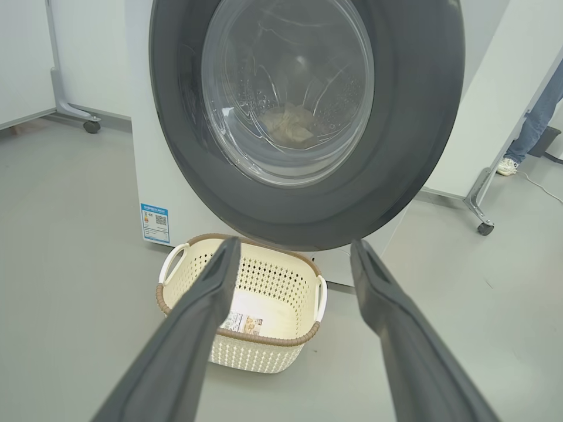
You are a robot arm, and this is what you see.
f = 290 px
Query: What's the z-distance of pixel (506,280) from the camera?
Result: 94.6 centimeters.
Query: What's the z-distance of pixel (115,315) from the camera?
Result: 59.4 centimeters.
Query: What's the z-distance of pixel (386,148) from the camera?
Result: 33.9 centimeters.
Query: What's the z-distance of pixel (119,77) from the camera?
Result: 118.5 centimeters.
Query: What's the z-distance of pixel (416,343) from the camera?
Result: 6.4 centimeters.
